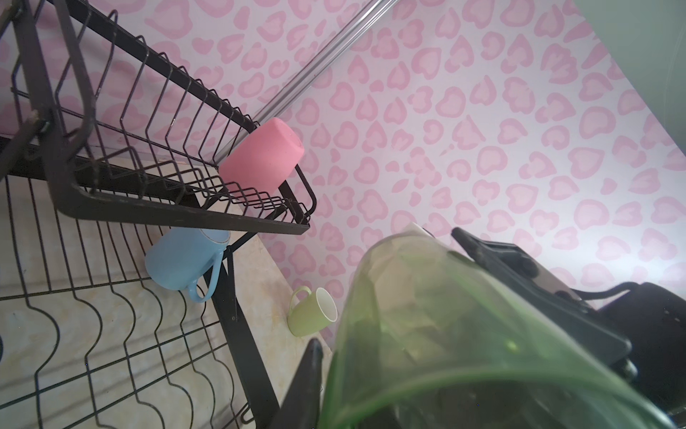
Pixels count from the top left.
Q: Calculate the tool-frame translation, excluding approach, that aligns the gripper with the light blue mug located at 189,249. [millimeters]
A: 205 mm left; 107 mm down
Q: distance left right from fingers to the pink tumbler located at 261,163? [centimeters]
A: 9.6 cm left
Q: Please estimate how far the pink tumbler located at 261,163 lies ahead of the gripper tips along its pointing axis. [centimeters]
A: approx. 24.4 cm
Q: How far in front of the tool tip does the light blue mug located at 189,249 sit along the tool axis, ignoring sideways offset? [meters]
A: approx. 0.220 m
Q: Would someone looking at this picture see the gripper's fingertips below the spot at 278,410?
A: no
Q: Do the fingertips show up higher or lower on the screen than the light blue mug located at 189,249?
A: lower
